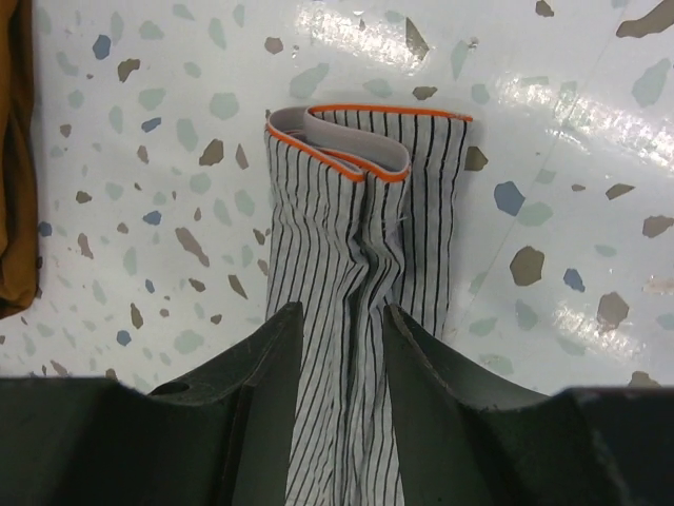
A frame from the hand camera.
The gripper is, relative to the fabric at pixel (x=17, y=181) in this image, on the right.
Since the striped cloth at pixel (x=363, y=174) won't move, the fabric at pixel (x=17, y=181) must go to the right in the image to meet it.
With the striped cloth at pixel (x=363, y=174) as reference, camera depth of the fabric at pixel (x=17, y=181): farther.
